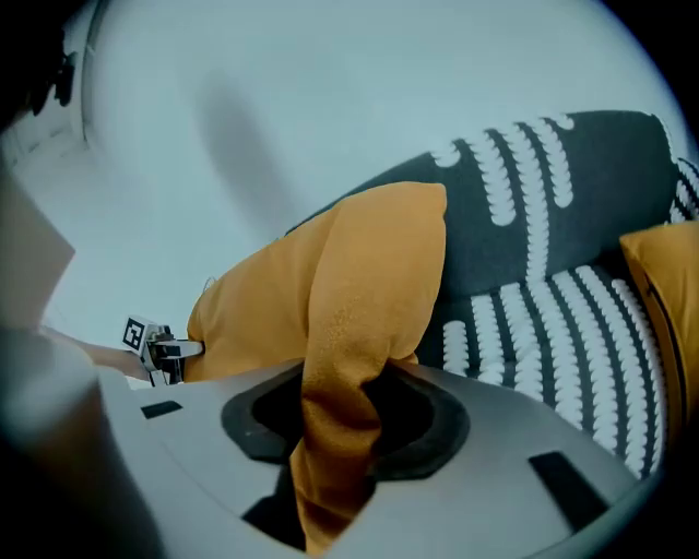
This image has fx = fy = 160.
How far away from the viewer does the spot at pixel (244, 163) sit?
A) 354 mm
B) 98 mm
C) 186 mm
A) 354 mm
distance from the spot at pixel (265, 237) to the spot at pixel (488, 232)?
A) 1086 mm
B) 339 mm
C) 606 mm
C) 606 mm
Next, the distance between the spot at pixel (244, 163) and the spot at pixel (495, 341).
A) 1316 mm
B) 700 mm
B) 700 mm
What's the distance from my viewpoint to the spot at pixel (411, 165)?
A) 267 mm
B) 163 mm
A) 267 mm
